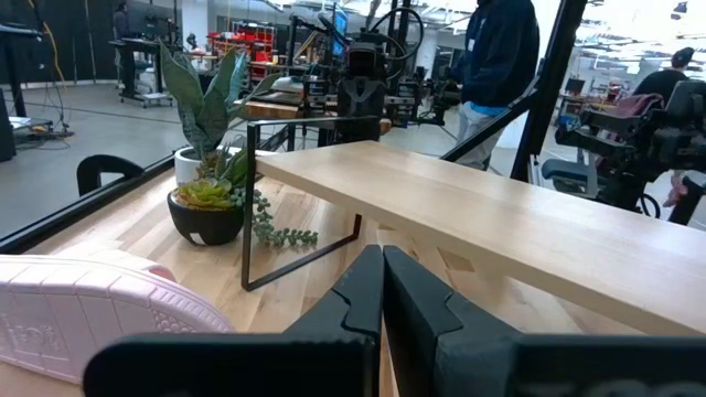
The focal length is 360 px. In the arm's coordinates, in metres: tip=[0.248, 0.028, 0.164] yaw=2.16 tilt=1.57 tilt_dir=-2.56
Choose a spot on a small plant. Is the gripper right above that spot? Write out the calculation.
Small plant: pixel (214, 193)
Spot straight below the gripper: below the picture
Gap right in the picture ≈ -0.176 m
Gap up in the picture ≈ 0.326 m
Picture right, in the arm's axes = (cos(yaw), sin(yaw)) = (cos(2.16), sin(2.16)) = (-0.556, 0.831)
Picture up, in the arm's axes = (-sin(yaw), cos(yaw)) = (-0.831, -0.556)
Move = gap right × picture right + gap up × picture up = -0.176 × (-0.556, 0.831) + 0.326 × (-0.831, -0.556) = (-0.173, -0.328) m
Target = tip + move = (0.248, 0.028) + (-0.173, -0.328) = (0.075, -0.300) m
Distance to move = √((-0.173)² + (-0.328)²) = 0.371 m
Lined up (within 0.02 m)? 0.371 ≥ 0.02, so no
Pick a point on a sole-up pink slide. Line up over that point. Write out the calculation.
Sole-up pink slide: pixel (77, 302)
Spot straight below the gripper: below the picture
Gap right in the picture ≈ -0.181 m
Gap up in the picture ≈ 0.098 m
Picture right, in the arm's axes = (cos(yaw), sin(yaw)) = (cos(2.16), sin(2.16)) = (-0.556, 0.831)
Picture up, in the arm's axes = (-sin(yaw), cos(yaw)) = (-0.831, -0.556)
Move = gap right × picture right + gap up × picture up = -0.181 × (-0.556, 0.831) + 0.098 × (-0.831, -0.556) = (0.019, -0.205) m
Target = tip + move = (0.248, 0.028) + (0.019, -0.205) = (0.267, -0.177) m
Distance to move = √(0.019² + (-0.205)²) = 0.206 m
Lined up already (within 0.02 m)? 0.206 ≥ 0.02, so no
